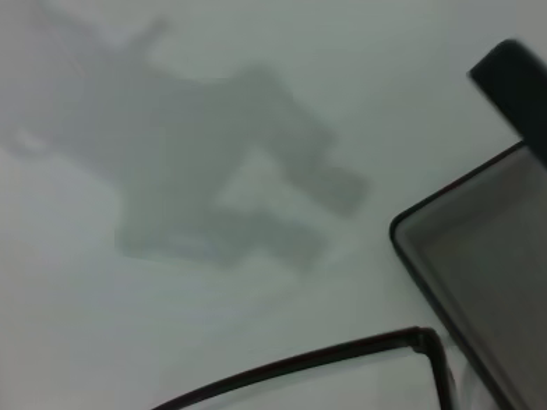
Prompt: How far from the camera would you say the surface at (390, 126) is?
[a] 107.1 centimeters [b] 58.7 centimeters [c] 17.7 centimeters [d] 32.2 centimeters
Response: d

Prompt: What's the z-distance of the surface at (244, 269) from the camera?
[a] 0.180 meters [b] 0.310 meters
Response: b

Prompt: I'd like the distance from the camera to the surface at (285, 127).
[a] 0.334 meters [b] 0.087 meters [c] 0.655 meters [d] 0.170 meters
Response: a

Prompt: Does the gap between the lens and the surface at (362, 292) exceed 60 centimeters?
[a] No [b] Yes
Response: a

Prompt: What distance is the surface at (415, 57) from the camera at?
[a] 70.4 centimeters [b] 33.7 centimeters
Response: b

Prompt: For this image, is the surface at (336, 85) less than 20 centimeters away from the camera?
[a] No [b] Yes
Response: a

